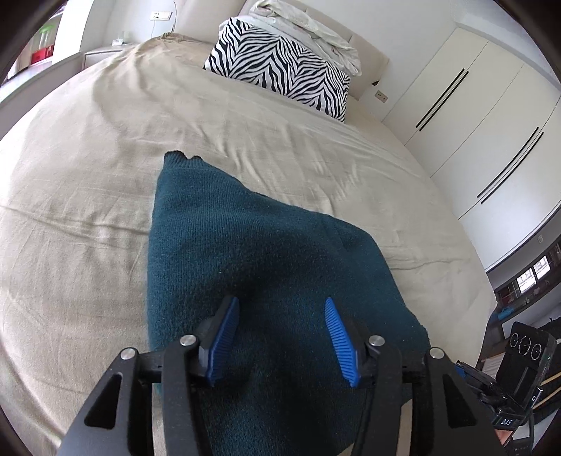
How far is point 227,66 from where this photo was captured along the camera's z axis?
55.6 centimetres

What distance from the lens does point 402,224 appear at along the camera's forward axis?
429mm

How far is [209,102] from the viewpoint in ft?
1.225

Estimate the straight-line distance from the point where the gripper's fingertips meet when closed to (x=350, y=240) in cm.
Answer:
15.7

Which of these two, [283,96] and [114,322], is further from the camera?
[283,96]

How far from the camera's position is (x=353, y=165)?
0.493m

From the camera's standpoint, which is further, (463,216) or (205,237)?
(463,216)

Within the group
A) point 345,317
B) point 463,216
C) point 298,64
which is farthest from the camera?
point 463,216

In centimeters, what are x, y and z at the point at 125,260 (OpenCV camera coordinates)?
(-13.1, 1.5, 14.7)

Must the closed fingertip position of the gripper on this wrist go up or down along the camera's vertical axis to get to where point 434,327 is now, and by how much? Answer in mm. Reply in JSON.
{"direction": "down", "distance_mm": 128}

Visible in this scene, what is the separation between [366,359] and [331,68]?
103.5 cm

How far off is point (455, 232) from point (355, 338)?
3.069 ft

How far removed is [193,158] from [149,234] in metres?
0.111

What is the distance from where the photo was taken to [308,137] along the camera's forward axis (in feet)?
1.520

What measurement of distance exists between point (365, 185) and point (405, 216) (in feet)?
0.436

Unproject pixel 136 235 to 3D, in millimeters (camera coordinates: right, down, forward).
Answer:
(-130, -6, 163)

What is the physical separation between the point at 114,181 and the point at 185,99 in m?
0.290

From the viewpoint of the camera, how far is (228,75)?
581 millimetres

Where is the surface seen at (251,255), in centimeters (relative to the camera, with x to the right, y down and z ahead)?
(-2.1, 0.9, 15.9)

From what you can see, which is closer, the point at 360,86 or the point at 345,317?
the point at 345,317

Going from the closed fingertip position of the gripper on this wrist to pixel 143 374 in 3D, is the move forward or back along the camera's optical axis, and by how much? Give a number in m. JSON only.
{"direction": "back", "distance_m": 0.073}

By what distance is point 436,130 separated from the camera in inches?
58.90

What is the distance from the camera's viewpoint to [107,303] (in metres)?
0.121

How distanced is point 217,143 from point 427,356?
350mm

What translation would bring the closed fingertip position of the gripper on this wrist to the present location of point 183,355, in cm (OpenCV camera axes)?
(-3.5, 0.6, -6.6)

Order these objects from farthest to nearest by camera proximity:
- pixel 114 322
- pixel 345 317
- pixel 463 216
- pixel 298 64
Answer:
pixel 463 216, pixel 298 64, pixel 114 322, pixel 345 317

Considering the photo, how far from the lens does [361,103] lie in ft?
6.448
